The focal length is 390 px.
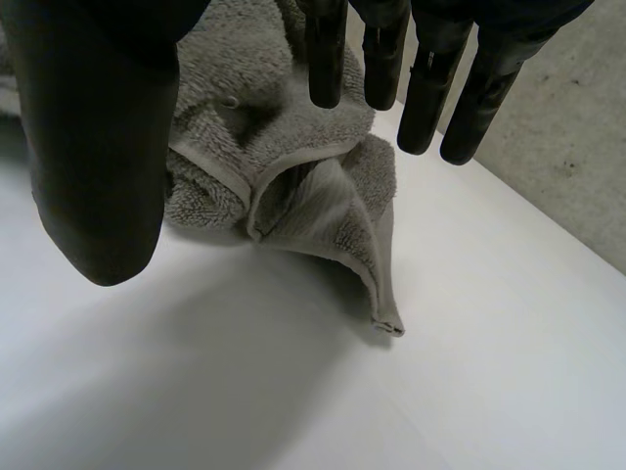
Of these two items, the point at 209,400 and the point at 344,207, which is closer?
the point at 209,400

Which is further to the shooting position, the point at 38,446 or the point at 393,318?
the point at 393,318

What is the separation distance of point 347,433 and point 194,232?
4.71 inches

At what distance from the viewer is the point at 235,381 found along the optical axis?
0.15 meters

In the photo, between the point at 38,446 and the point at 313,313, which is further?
the point at 313,313

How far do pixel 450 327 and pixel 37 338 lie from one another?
222 millimetres

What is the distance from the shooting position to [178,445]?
0.13 metres

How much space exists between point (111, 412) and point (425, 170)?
438mm

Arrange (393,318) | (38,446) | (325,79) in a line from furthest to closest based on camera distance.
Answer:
(393,318), (325,79), (38,446)

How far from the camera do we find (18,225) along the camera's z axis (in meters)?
0.16

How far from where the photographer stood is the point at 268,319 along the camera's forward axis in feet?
0.60

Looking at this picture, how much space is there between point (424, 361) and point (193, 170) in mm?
160

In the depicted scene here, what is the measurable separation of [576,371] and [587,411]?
39mm

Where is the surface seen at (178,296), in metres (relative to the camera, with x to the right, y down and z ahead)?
(-0.058, 0.029, 0.171)

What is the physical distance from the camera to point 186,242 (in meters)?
0.19

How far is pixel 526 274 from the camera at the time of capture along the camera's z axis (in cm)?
38.4

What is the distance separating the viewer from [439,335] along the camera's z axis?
23.9cm

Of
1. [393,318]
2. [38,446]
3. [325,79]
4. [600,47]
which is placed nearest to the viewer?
[38,446]

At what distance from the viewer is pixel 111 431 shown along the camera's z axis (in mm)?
127

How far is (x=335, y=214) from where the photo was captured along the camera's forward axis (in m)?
0.20

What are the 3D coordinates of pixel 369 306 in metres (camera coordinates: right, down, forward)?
(0.034, 0.043, 0.220)

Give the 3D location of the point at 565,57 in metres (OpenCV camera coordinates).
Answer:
(0.365, -0.249, 0.544)
